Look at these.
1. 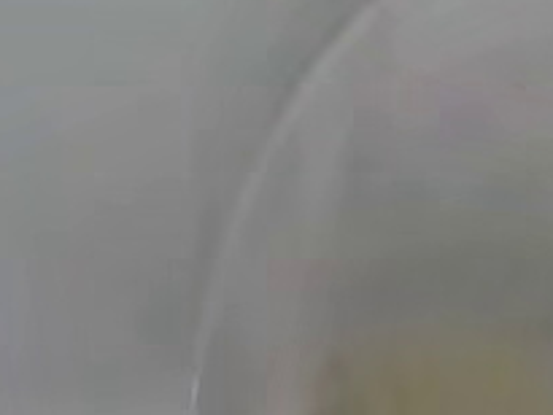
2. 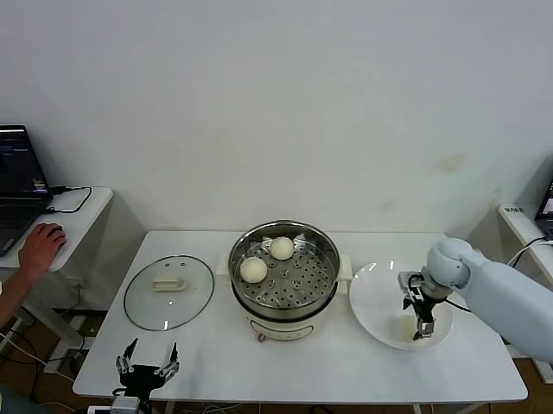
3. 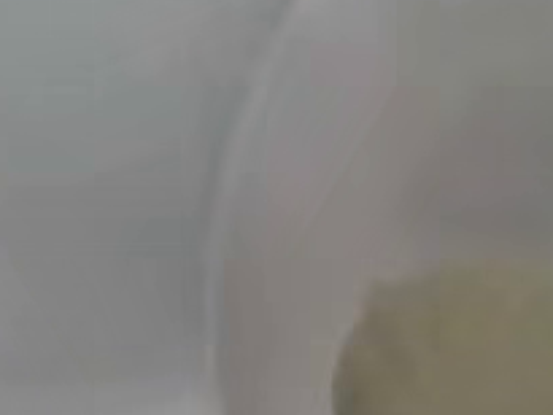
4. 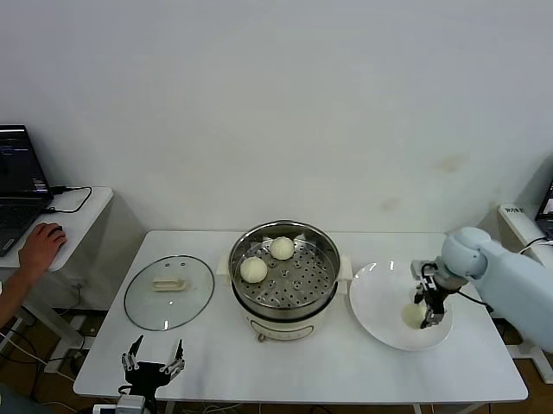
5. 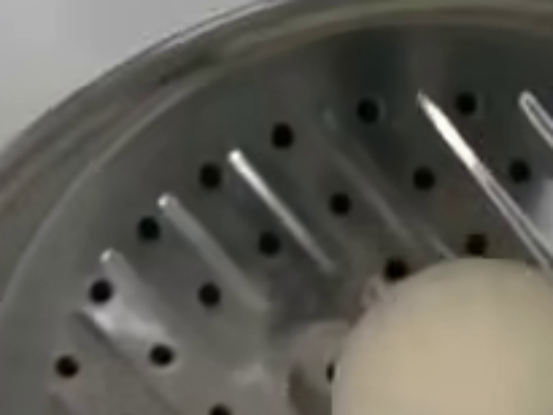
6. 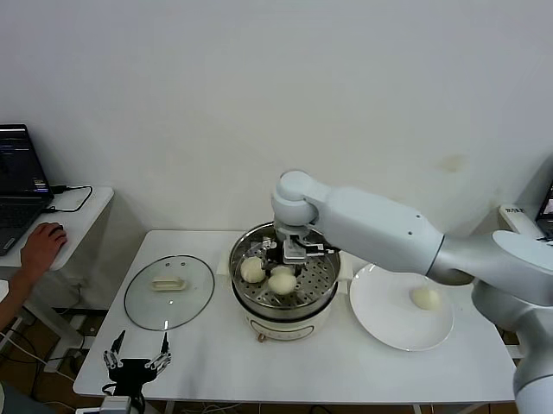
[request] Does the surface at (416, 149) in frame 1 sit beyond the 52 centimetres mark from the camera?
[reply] No
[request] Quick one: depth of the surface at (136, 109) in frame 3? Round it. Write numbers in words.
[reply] Twenty-seven centimetres
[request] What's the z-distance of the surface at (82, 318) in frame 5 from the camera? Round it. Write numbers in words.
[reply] Twenty-seven centimetres
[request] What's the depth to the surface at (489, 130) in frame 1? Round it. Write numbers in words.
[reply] Twenty-four centimetres
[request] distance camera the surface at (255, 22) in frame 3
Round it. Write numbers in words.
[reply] Twenty-seven centimetres
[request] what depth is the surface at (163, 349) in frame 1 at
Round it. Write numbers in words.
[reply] Twenty-six centimetres
